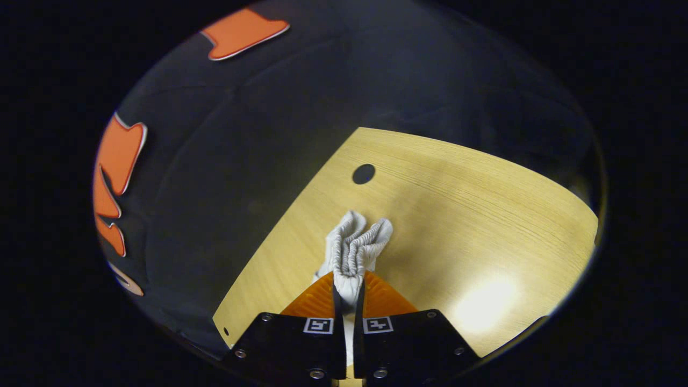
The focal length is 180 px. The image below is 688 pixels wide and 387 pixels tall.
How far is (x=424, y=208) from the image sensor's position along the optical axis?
0.841 ft

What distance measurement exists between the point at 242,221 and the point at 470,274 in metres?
0.504

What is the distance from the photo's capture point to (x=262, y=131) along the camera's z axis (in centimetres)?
33.7

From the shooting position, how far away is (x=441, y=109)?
18.00 inches

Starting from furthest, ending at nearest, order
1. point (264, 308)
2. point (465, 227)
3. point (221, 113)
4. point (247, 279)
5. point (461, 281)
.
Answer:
point (247, 279)
point (264, 308)
point (221, 113)
point (465, 227)
point (461, 281)

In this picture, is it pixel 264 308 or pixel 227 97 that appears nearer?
pixel 227 97

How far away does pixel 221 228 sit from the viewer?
1.200 ft

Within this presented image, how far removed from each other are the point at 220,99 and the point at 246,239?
42.2cm

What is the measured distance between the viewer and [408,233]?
24.7 cm

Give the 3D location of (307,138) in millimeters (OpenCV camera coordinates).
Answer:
(-100, -178, 429)

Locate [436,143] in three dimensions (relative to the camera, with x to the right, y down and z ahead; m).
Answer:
(0.200, -0.136, 0.324)

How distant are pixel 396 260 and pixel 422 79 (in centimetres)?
56.8

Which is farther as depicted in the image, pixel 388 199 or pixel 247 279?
pixel 247 279

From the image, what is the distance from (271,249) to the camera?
40.1 cm

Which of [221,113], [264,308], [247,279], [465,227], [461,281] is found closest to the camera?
[461,281]

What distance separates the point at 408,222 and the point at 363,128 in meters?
0.390

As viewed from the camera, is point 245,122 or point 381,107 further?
point 381,107

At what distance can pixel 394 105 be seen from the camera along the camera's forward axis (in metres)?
0.484

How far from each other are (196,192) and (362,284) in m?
0.411

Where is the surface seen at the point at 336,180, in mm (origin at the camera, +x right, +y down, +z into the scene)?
(-22, -48, 419)

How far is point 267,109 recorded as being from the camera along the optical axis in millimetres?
314

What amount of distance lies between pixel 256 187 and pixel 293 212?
0.122 meters

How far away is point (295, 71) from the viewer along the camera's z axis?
0.289m
